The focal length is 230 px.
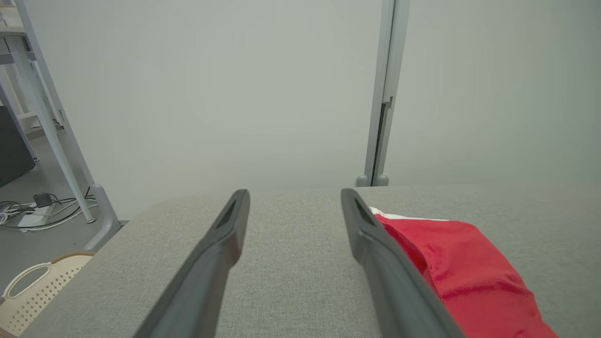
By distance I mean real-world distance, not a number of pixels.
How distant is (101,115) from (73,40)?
0.21 m

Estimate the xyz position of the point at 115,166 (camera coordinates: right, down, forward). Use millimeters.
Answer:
(-650, -43, 796)

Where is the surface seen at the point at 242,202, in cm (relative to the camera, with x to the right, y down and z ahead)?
(-2.3, 0.9, 9.2)

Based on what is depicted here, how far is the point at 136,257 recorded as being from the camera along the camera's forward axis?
327 mm

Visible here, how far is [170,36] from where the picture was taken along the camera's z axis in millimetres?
620

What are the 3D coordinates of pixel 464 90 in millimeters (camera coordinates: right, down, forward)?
(499, -269, 690)

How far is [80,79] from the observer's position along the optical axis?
25.92 inches

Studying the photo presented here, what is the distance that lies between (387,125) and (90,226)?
134.1cm

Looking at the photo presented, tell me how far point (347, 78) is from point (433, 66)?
25.1cm

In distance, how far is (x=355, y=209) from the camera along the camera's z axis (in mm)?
90

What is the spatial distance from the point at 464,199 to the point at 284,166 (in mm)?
530

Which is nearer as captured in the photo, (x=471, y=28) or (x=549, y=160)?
(x=471, y=28)

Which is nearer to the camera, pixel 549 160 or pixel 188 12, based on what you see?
pixel 188 12

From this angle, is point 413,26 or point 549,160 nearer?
point 413,26

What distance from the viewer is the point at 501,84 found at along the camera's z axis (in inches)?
26.79

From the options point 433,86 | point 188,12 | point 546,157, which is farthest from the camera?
point 546,157

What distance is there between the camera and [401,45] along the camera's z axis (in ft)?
2.09

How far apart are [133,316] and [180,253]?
0.09 m

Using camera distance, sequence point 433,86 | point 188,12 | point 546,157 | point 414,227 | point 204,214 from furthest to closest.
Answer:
point 546,157, point 433,86, point 188,12, point 204,214, point 414,227

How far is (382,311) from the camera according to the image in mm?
63

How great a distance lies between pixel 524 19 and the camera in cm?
60.0

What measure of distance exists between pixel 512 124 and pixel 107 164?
1380 millimetres

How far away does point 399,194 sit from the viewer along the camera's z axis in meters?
0.45
